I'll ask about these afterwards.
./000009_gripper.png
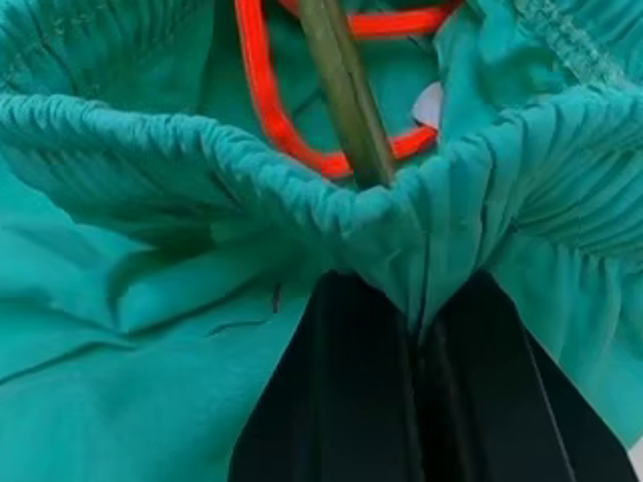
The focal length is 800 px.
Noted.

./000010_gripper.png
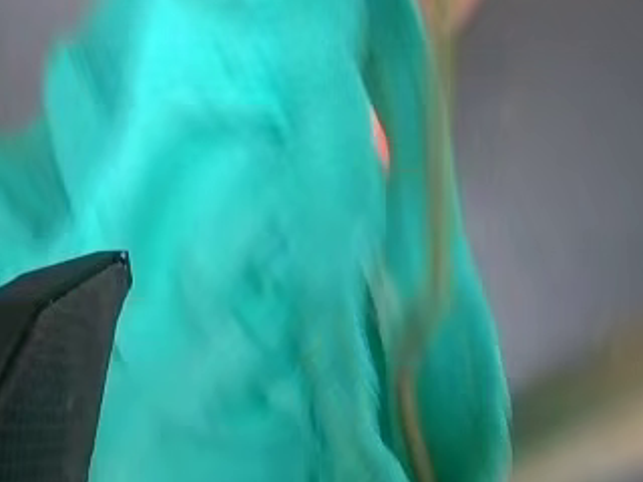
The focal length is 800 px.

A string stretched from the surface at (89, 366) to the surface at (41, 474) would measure 0.7 inches.
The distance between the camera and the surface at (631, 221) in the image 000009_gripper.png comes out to 3.5 inches.
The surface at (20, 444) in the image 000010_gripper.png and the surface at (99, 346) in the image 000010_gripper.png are 1.1 inches apart.
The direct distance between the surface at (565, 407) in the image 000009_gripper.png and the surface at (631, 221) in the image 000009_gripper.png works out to 1.2 inches.
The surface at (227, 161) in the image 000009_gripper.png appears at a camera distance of 3.0 inches.
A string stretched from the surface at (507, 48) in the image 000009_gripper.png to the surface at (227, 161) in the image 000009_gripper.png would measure 2.4 inches.
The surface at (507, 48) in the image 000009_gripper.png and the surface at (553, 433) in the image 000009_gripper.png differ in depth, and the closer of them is the surface at (553, 433) in the image 000009_gripper.png.
